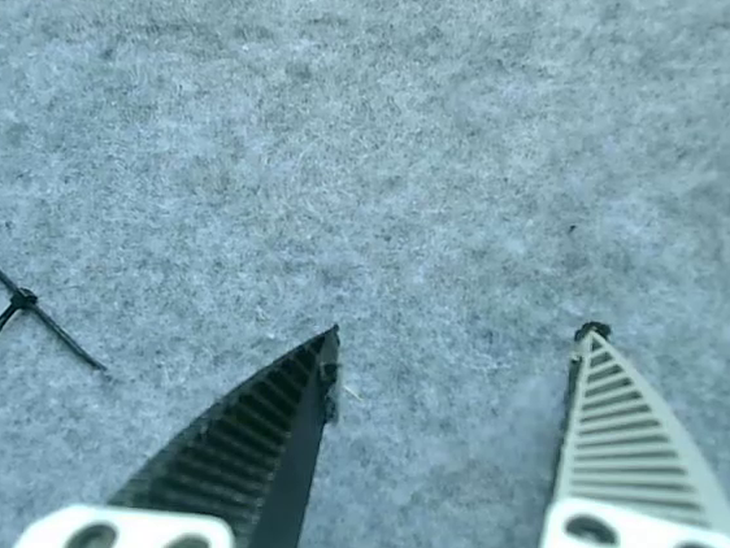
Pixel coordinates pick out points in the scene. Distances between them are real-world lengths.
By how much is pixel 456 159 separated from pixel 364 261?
1.36 inches

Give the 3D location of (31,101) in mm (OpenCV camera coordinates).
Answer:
(-102, -53, 177)

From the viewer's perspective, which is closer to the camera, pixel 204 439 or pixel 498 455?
pixel 204 439

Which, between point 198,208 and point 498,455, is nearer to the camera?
point 498,455

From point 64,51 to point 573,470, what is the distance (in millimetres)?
181

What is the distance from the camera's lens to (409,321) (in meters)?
0.142

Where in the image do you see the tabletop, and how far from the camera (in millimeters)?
(331, 107), 156 millimeters

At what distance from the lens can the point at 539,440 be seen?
132 millimetres

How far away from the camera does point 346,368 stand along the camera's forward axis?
14.3 centimetres

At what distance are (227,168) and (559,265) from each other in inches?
3.54

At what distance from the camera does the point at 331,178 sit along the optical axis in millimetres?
153

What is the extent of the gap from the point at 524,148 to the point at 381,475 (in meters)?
0.085

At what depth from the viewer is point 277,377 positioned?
0.370ft

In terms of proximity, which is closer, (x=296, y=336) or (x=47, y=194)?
(x=296, y=336)

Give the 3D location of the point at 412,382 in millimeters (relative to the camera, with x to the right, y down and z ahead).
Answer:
(11, 26, 139)

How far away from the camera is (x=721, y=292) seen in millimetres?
130

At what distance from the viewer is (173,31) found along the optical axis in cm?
17.1

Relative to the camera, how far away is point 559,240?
0.138 m
